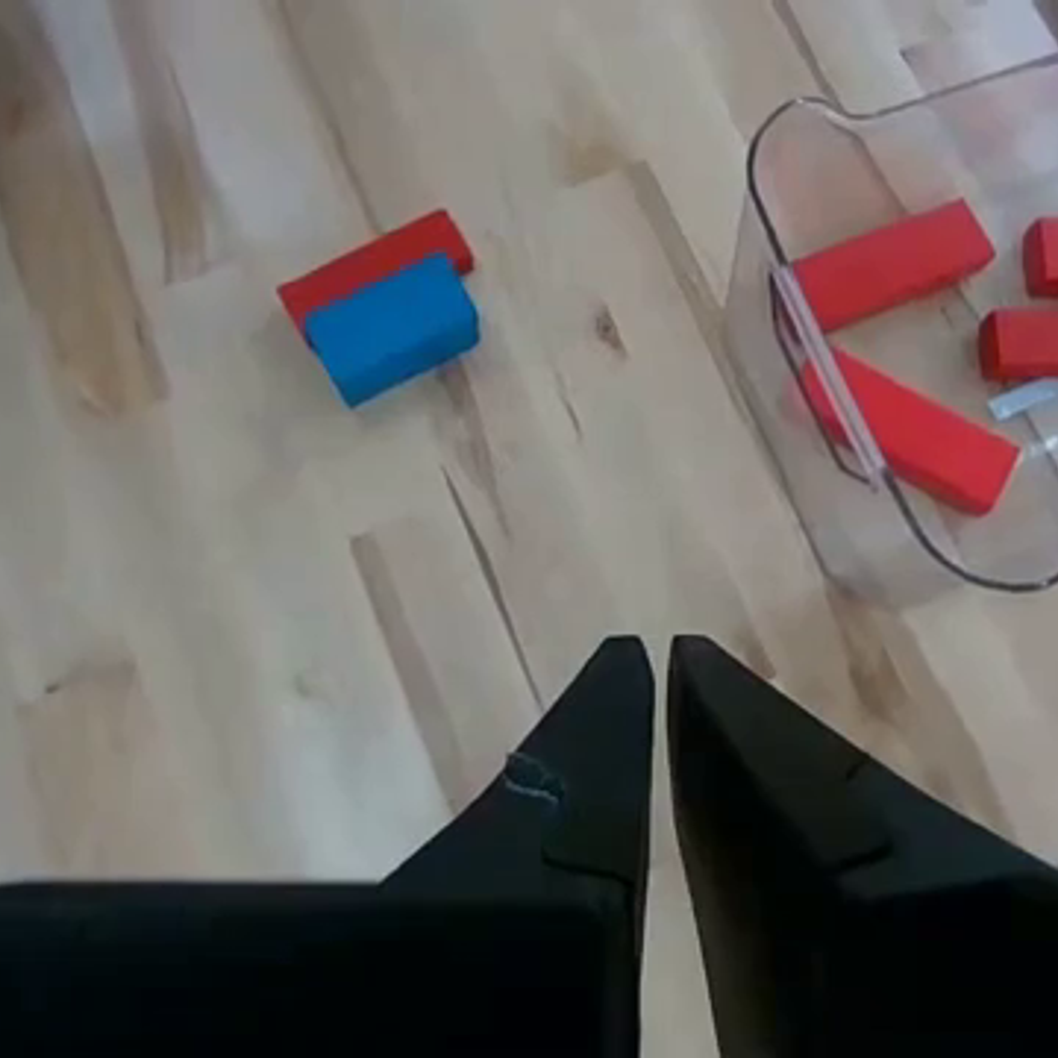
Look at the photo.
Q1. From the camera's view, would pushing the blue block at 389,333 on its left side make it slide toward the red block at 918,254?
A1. yes

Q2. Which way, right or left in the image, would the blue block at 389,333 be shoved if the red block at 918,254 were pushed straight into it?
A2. left

